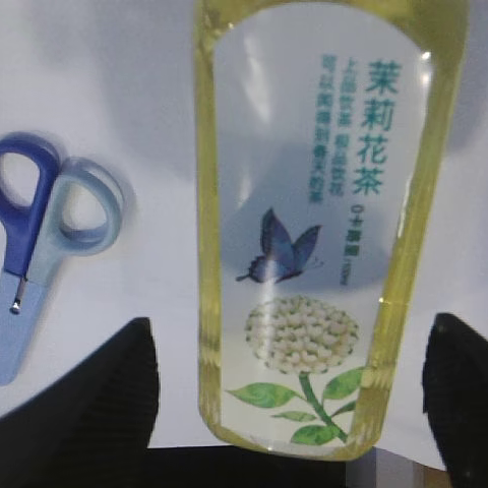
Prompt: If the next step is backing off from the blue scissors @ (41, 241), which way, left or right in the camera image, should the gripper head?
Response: Right.

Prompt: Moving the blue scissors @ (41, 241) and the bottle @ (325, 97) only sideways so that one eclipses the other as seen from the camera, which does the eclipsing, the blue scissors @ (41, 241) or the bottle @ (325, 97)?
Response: The bottle.

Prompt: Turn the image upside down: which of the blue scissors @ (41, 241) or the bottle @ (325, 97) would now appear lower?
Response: The bottle.

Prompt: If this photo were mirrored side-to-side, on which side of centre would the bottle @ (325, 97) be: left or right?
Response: Left.

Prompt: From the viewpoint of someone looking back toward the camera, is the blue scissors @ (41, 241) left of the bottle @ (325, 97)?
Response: No.

